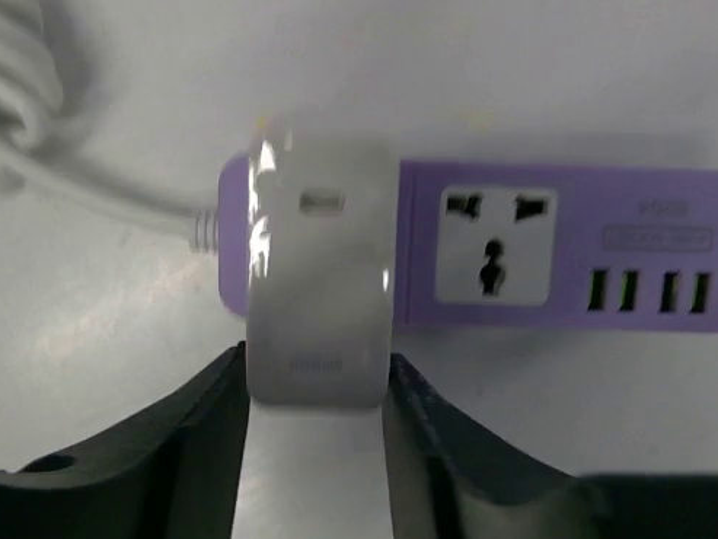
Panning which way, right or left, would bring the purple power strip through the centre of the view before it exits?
Right
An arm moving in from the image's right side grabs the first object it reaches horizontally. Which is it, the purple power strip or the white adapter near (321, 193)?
The purple power strip
